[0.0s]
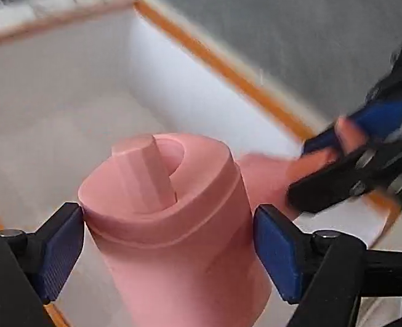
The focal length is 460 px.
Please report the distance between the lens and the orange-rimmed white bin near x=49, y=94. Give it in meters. 0.374
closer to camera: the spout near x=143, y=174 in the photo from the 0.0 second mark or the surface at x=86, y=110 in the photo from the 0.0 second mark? spout near x=143, y=174 in the photo from the 0.0 second mark
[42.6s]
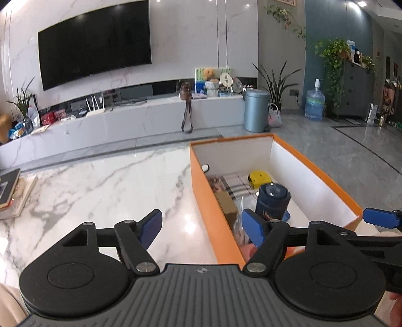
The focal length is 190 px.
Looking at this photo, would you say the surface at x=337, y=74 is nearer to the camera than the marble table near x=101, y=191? No
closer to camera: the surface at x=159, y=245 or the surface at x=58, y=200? surface at x=159, y=245
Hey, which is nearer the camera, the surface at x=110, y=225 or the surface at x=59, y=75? surface at x=110, y=225
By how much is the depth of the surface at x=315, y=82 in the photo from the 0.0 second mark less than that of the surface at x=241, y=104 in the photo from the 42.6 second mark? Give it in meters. 0.503
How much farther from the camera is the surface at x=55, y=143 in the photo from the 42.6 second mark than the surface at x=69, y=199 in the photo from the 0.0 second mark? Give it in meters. 1.072
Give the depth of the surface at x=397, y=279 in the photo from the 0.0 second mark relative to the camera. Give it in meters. 0.092
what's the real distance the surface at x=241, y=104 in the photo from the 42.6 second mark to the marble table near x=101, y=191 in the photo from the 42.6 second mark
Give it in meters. 1.648
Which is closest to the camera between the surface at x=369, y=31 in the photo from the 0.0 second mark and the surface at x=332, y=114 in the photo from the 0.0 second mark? surface at x=332, y=114 in the photo from the 0.0 second mark
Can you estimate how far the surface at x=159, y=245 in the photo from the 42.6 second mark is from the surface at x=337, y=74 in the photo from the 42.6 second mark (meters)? 2.848
